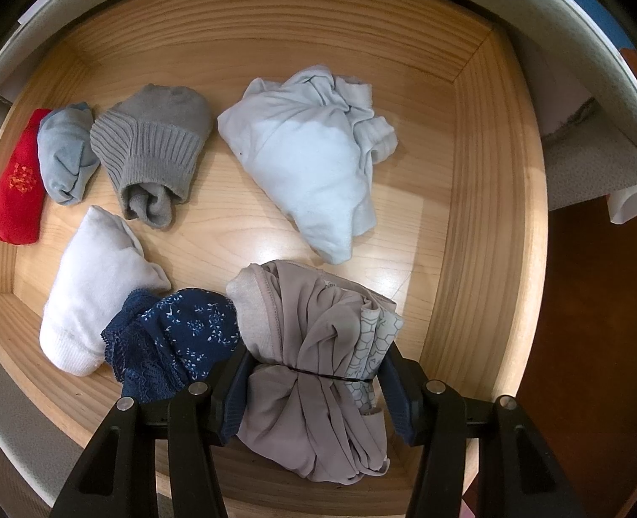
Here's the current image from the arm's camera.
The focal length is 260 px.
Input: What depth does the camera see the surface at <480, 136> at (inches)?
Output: roughly 4.7 in
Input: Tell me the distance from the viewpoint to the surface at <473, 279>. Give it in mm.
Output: roughly 115 mm
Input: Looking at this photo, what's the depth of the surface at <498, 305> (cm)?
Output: roughly 9.1 cm
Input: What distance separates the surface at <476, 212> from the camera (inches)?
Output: roughly 4.8 in
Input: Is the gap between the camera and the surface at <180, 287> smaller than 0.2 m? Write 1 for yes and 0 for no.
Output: 1
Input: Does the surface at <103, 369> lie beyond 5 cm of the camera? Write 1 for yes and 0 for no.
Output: 1
